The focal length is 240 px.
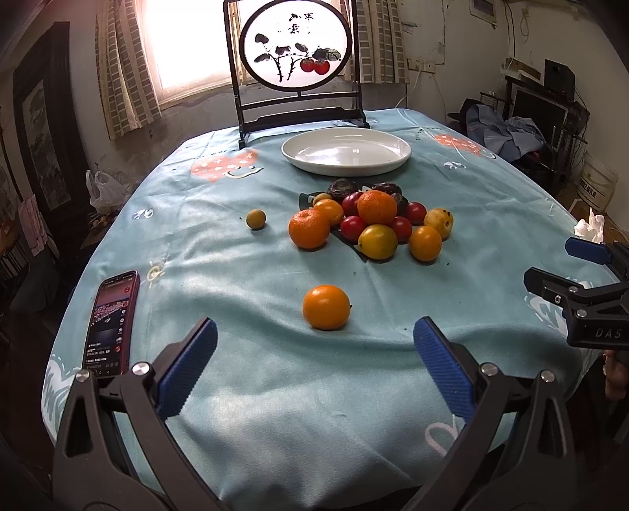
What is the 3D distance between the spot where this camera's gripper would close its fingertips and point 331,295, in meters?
0.061

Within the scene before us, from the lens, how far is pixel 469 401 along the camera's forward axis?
0.178 ft

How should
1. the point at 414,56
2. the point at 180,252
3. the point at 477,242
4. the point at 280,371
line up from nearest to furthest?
the point at 280,371 → the point at 477,242 → the point at 180,252 → the point at 414,56

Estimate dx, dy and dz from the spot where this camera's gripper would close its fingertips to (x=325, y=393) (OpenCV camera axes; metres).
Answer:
(0.008, 0.071, 0.023)

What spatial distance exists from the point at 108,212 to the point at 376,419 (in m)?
1.338

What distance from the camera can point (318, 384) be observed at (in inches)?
6.38

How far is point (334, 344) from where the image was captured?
184 mm

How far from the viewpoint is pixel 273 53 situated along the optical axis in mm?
490

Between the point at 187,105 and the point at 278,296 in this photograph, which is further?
the point at 187,105

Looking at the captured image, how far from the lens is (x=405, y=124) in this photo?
0.626 m

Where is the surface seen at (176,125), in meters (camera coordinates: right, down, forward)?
(-0.759, -0.684, 1.047)

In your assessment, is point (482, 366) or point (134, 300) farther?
point (134, 300)

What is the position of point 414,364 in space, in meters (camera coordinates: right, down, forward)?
(0.078, 0.090, 0.162)

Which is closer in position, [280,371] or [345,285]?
[280,371]

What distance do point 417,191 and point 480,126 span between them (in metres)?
1.081

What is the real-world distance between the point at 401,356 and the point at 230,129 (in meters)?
0.855

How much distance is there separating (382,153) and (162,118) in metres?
1.237

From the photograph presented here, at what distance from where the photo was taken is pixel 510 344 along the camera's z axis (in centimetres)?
14.3

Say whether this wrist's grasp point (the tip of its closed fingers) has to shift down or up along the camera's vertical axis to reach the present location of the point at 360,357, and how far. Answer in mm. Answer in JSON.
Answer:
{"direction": "down", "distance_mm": 51}

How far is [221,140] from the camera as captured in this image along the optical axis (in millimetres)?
658

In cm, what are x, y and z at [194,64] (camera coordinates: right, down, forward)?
(-63.6, -97.5, 87.7)

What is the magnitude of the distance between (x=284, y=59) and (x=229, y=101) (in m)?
0.700

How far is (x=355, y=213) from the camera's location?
0.952 feet

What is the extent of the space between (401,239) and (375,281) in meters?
0.066

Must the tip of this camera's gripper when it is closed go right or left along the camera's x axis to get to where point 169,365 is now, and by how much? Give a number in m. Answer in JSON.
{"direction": "left", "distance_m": 0.052}

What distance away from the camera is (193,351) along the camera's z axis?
8.4 cm

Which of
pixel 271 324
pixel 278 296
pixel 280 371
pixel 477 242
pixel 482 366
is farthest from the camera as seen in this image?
pixel 477 242
